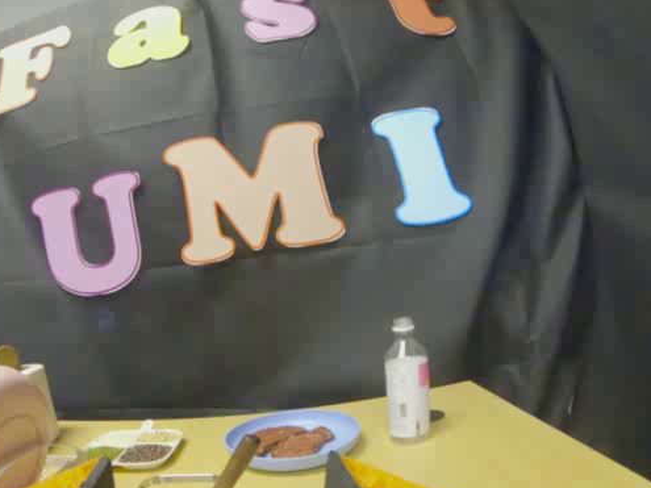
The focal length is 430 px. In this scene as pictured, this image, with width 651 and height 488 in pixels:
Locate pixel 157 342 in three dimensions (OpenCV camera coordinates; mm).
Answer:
(-366, 247, 870)

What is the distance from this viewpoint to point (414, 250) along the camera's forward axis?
0.89 m

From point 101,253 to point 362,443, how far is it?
73.3 cm

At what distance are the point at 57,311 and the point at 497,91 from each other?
1198 mm

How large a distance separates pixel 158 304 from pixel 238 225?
26.7 centimetres

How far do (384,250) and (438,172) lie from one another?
229mm

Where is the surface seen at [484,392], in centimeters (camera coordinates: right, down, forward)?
(30.3, 29.1, 70.6)

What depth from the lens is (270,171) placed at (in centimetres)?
92.6

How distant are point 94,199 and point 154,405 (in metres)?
0.58

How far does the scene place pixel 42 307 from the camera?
0.86 metres

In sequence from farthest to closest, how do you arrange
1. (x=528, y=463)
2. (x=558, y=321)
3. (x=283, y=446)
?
(x=558, y=321), (x=283, y=446), (x=528, y=463)

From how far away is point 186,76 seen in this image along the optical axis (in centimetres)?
96.5

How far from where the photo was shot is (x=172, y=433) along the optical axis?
606 mm

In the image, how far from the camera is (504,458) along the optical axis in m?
0.44

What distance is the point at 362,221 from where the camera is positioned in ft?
2.99

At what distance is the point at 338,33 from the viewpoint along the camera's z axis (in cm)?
97.8

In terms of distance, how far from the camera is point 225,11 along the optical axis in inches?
39.39

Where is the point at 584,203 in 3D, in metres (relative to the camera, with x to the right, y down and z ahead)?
(0.590, -0.123, 0.838)

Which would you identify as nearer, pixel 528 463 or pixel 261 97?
pixel 528 463

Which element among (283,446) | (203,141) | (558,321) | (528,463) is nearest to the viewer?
(528,463)

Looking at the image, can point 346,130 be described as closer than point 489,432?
No

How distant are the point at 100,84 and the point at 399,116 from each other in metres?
0.76
